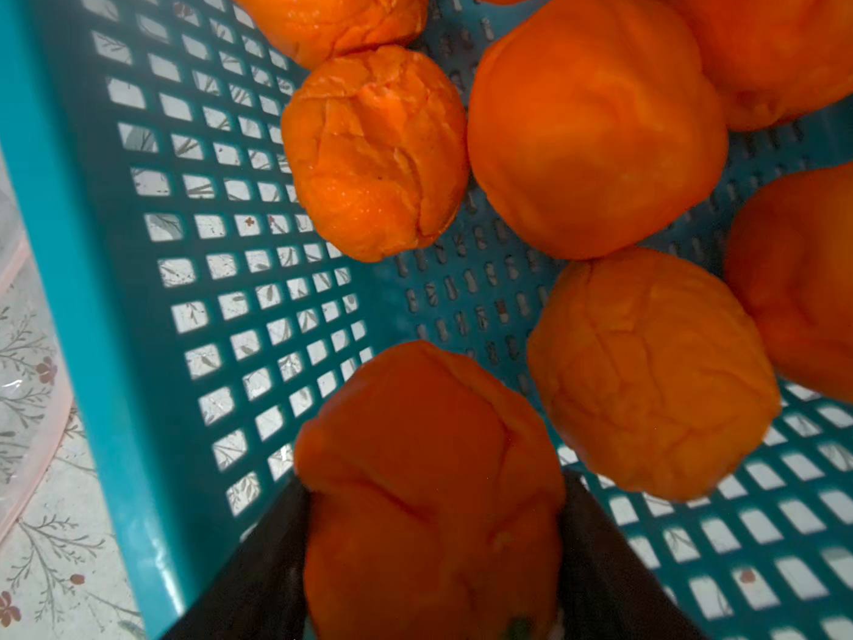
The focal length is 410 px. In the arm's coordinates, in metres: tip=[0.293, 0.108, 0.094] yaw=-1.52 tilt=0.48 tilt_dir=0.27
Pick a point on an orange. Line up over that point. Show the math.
Orange: at (431, 540)
Where the gripper would land: (443, 501)
Error right in the picture ≈ 0.000 m
Error up in the picture ≈ 0.007 m (measured parallel to the ground, though from here the point appears below the landing spot)
Picture right, in the arm's axes = (cos(yaw), sin(yaw)) = (cos(-1.52), sin(-1.52)) = (0.051, -0.999)
Picture up, in the arm's axes = (-sin(yaw), cos(yaw)) = (0.999, 0.051)
Move = error right · picture right + error up · picture up = 0.000 · (0.051, -0.999) + 0.007 · (0.999, 0.051) = (0.007, 0.000) m
Target = tip + move = (0.293, 0.108) + (0.007, 0.000) = (0.300, 0.108) m
Distance to move = √(0.007² + 0.000²) = 0.007 m
Lined up before the move (within 0.02 m)? 0.007 < 0.02, so yes
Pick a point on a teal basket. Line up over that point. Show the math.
Teal basket: at (50, 173)
Where the gripper would land: (443, 501)
Error right in the picture ≈ -0.078 m
Error up in the picture ≈ 0.068 m
Picture right, in the arm's axes = (cos(yaw), sin(yaw)) = (cos(-1.52), sin(-1.52)) = (0.051, -0.999)
Picture up, in the arm's axes = (-sin(yaw), cos(yaw)) = (0.999, 0.051)
Move = error right · picture right + error up · picture up = -0.078 · (0.051, -0.999) + 0.068 · (0.999, 0.051) = (0.064, 0.081) m
Target = tip + move = (0.293, 0.108) + (0.064, 0.081) = (0.357, 0.189) m
Distance to move = √(0.064² + 0.081²) = 0.103 m
Lined up before the move (within 0.02 m)? 0.103 ≥ 0.02, so no
